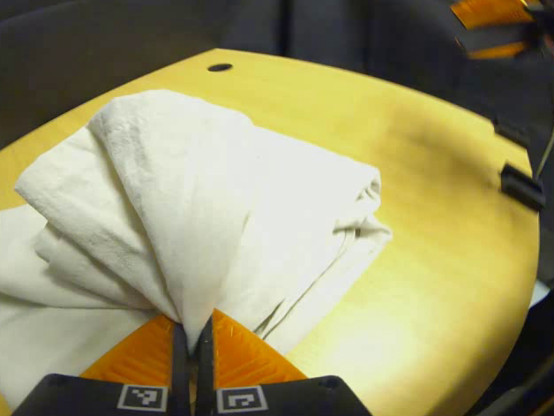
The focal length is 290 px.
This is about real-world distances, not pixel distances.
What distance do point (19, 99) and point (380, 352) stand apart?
54.1 cm

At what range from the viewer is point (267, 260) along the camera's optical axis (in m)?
0.157

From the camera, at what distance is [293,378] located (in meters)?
0.078

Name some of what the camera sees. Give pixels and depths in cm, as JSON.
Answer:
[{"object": "wooden counter", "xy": [427, 288], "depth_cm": 19.0}]

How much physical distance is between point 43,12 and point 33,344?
450mm

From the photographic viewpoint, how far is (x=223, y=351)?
9.3cm

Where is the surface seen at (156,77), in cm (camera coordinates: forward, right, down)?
(44.7, -21.6, -28.5)

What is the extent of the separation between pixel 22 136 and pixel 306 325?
50.2 cm

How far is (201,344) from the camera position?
96mm

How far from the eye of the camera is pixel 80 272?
4.00 inches

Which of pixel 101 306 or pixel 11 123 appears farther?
pixel 11 123

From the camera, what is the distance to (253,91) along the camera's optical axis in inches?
16.10

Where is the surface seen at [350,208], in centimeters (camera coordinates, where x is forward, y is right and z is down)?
(20.2, 5.4, 0.1)

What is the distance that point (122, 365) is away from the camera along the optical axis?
7.0 cm

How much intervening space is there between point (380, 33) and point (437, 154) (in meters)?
0.542

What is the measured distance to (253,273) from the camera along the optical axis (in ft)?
0.491

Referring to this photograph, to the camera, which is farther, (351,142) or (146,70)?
(146,70)
